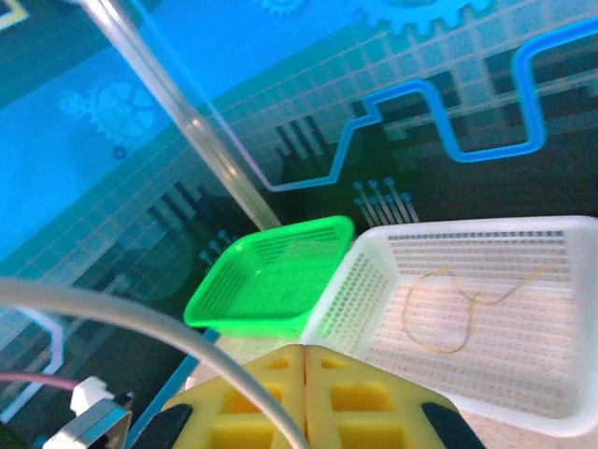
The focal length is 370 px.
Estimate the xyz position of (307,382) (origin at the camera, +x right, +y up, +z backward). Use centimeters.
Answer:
(0.1, -3.0, -7.1)

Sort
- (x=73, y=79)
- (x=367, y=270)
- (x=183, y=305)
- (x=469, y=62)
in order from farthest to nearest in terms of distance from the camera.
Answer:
1. (x=183, y=305)
2. (x=73, y=79)
3. (x=367, y=270)
4. (x=469, y=62)

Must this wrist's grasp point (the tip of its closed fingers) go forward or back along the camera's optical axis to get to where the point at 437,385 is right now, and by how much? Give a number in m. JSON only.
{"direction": "forward", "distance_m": 0.381}

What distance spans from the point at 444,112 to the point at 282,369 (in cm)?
54.4

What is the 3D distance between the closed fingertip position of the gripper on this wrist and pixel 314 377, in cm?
2.0

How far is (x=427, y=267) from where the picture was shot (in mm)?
603

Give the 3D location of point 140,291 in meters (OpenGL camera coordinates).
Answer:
(-0.346, -0.137, -0.789)

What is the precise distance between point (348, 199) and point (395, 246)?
0.200m

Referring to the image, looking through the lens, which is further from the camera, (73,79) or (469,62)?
(73,79)

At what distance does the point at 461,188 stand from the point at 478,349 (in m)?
0.266

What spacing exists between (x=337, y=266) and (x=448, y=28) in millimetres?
381

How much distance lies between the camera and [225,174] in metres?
0.929

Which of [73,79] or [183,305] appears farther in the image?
[183,305]

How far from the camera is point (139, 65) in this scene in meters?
0.782

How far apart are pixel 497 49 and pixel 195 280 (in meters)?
0.742

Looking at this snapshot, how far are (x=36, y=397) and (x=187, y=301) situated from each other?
324mm

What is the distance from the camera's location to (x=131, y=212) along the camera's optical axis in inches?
30.71

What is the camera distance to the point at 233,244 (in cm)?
91.0

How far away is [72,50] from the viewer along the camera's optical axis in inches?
27.91

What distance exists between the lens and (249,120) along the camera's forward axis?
78.2 centimetres

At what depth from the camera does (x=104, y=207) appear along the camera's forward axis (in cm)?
74.3

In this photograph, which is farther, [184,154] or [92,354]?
[184,154]

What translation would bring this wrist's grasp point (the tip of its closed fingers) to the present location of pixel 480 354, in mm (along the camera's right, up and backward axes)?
(235, -130, -383)

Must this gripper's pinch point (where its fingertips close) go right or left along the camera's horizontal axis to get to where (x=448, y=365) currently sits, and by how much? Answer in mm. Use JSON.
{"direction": "right", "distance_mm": 197}

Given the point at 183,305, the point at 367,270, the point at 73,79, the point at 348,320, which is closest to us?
the point at 348,320

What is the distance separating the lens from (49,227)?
2.228 ft

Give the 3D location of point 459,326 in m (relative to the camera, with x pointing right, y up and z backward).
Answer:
(0.227, -0.141, -0.521)
